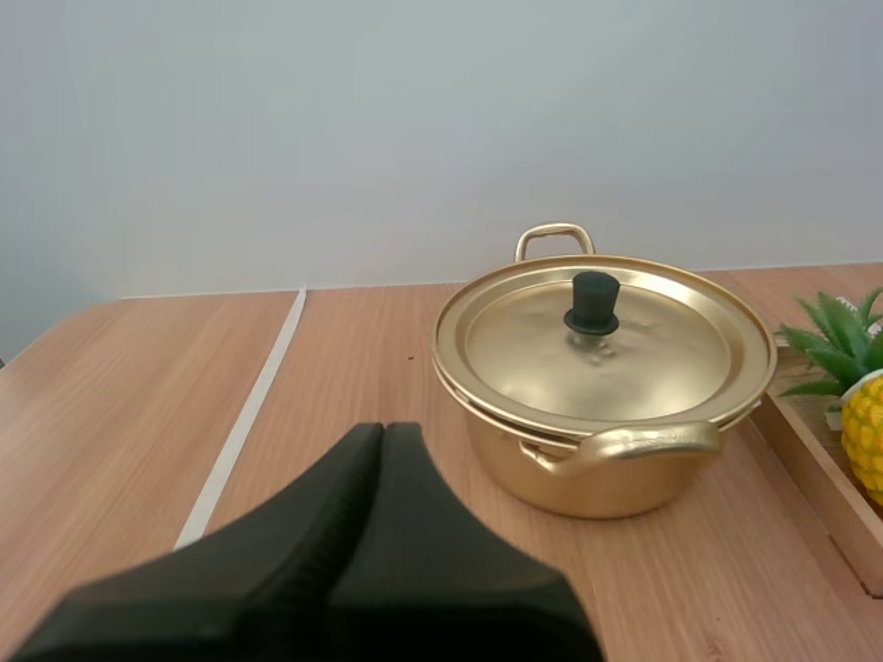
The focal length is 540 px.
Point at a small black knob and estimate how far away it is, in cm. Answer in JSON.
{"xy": [596, 288], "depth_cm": 26.6}
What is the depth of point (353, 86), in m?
0.403
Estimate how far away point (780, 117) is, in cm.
41.7
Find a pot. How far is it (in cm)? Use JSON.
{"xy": [599, 371], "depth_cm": 25.3}
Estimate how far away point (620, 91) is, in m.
0.407
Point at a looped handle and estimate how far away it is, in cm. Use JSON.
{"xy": [553, 228], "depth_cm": 36.2}
